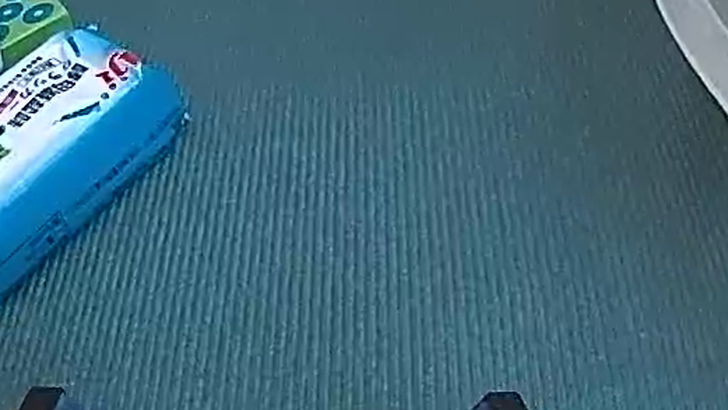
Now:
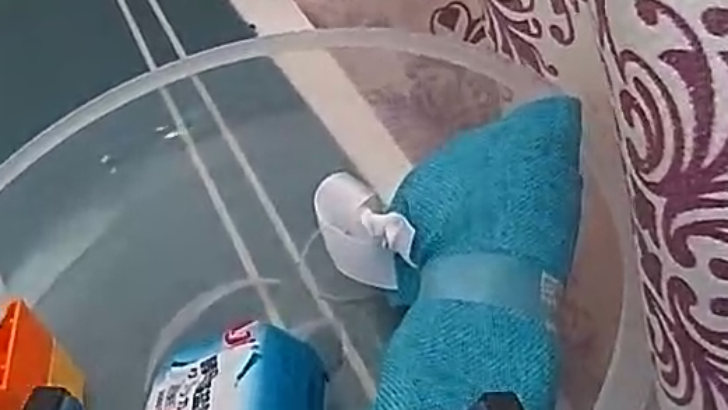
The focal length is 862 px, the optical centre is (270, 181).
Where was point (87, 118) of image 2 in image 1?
out of view
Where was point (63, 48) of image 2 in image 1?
out of view
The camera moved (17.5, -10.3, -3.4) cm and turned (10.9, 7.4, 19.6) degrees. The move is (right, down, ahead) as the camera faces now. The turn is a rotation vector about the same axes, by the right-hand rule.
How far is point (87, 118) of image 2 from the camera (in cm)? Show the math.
Match in image 1: out of view, so can't triangulate
Estimated depth ≈ 30.3 cm
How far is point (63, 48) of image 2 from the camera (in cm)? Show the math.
Match in image 1: out of view, so can't triangulate
Estimated depth ≈ 42.9 cm
